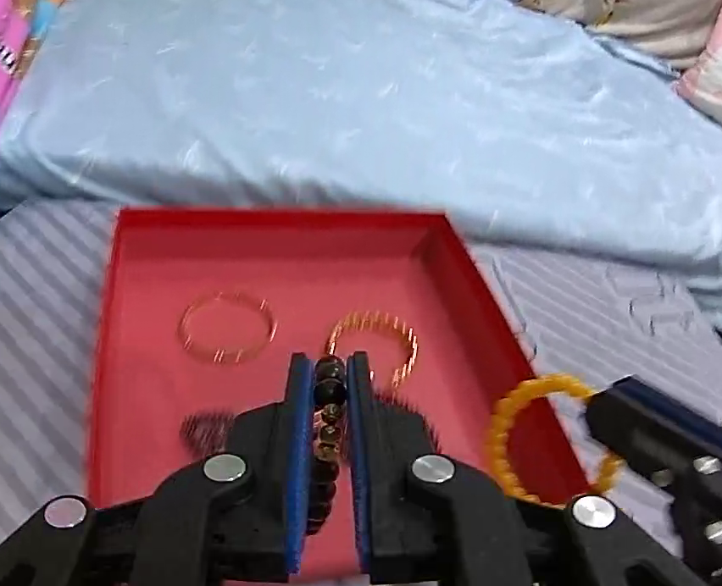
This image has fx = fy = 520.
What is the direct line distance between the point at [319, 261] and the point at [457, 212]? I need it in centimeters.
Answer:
Approximately 13.0 centimeters.
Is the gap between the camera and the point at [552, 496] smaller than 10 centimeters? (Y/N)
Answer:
N.
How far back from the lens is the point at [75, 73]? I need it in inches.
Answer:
Approximately 17.6 inches.
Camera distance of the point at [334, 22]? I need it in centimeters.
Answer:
Approximately 70.9 centimeters.
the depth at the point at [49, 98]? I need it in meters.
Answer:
Approximately 0.407 meters.
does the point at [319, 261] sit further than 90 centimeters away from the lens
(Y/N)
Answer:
N.
